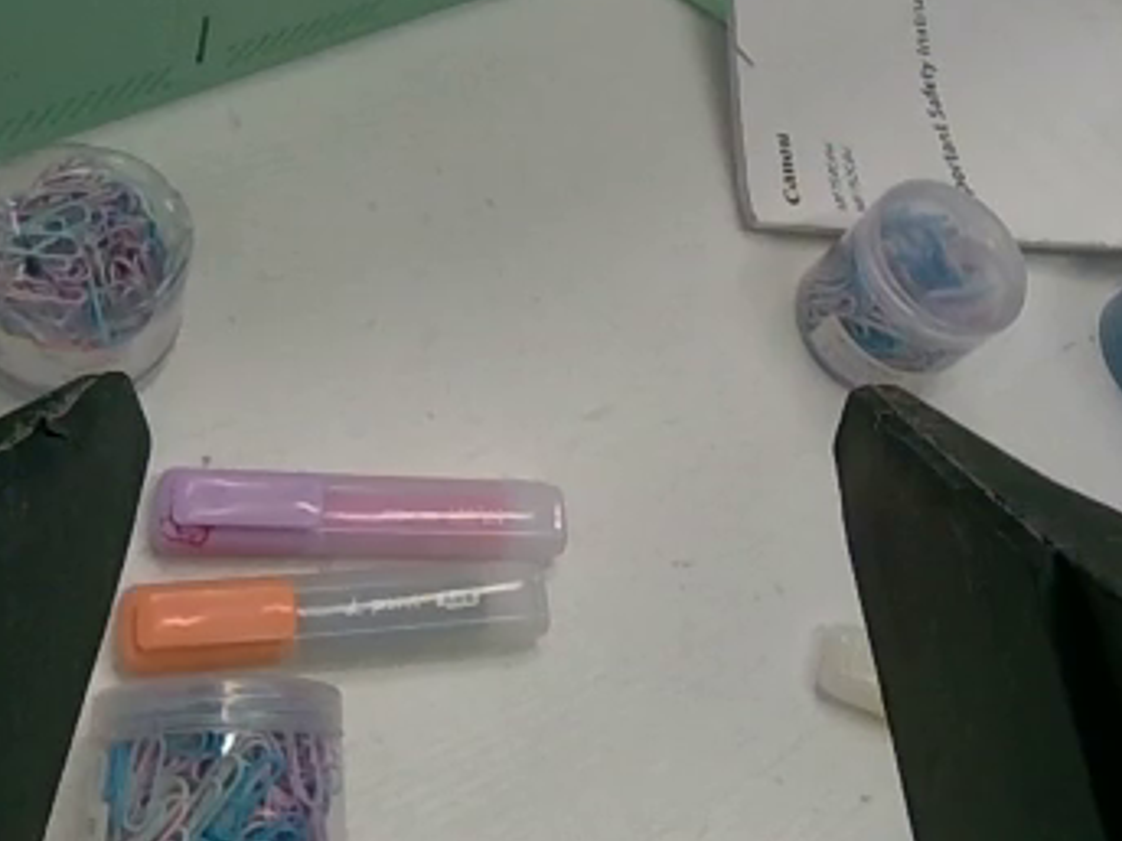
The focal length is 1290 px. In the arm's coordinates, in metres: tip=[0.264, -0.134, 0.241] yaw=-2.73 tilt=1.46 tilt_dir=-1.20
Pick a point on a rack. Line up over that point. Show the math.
Rack: at (66, 11)
Spot straight below the gripper: (263, 731)
Offset right in the image ≈ -0.077 m
Offset up in the image ≈ 0.179 m
Image right, in the arm's axes = (cos(yaw), sin(yaw)) = (cos(-2.73), sin(-2.73)) = (-0.916, -0.400)
Image up, in the arm's axes = (-sin(yaw), cos(yaw)) = (0.400, -0.916)
Move = offset right × image right + offset up × image up = -0.077 × (-0.916, -0.400) + 0.179 × (0.400, -0.916) = (0.142, -0.133) m
New position = tip + move = (0.264, -0.134) + (0.142, -0.133) = (0.406, -0.267) m
Length of the move = √(0.142² + (-0.133)²) = 0.195 m
Lined up before the move (within 0.02 m)? 0.195 ≥ 0.02, so no
